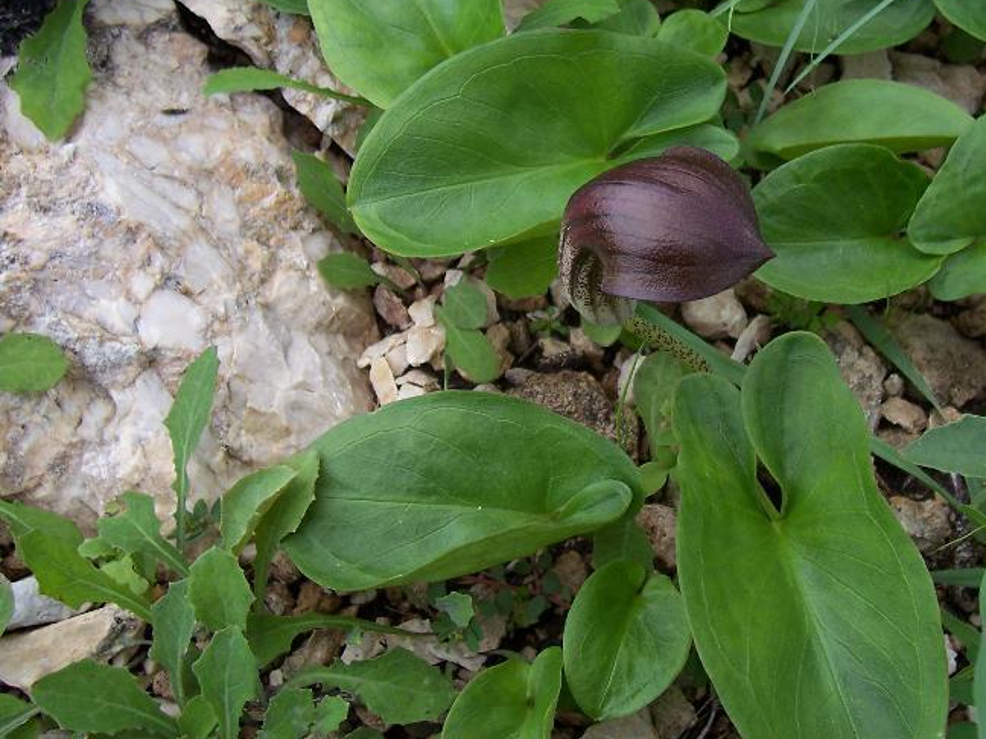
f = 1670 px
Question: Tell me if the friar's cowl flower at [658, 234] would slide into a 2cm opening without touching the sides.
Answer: no

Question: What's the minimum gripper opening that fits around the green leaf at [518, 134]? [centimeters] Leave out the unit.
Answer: 4.5

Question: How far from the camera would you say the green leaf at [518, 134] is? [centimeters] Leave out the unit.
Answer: 39.2

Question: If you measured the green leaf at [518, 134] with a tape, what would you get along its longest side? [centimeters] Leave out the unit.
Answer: 8.9

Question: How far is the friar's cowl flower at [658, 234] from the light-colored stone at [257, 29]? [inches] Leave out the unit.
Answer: 5.9

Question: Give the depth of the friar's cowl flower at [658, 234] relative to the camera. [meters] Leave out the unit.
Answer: 0.352

